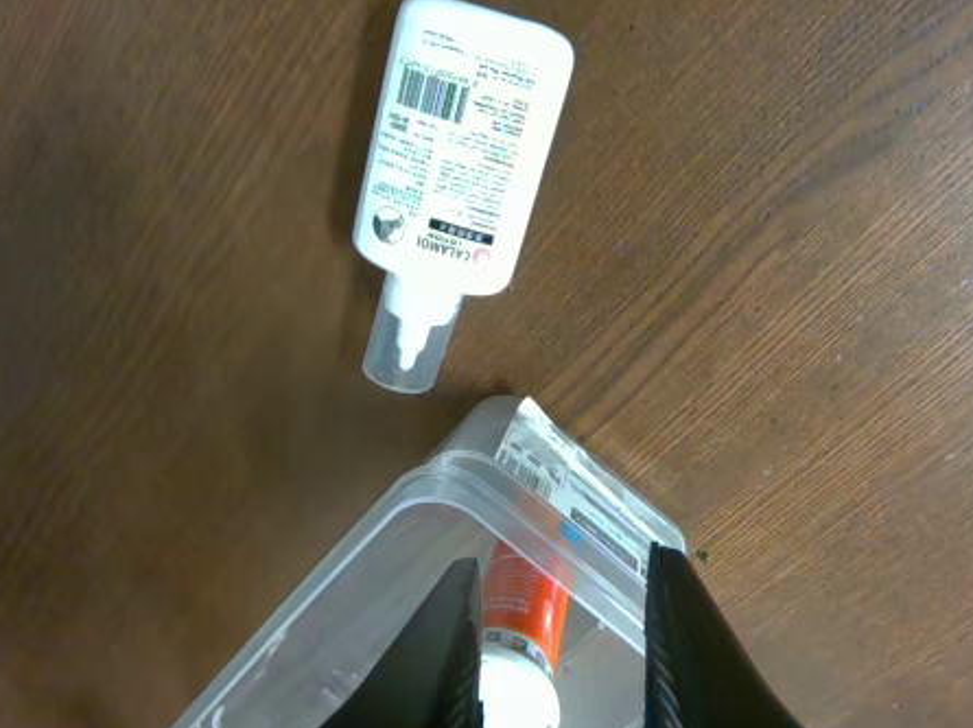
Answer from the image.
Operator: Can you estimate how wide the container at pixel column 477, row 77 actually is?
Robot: 6.1 centimeters
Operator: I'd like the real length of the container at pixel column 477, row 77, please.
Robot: 14.3 centimeters
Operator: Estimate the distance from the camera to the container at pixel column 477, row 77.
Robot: 23.5 centimeters
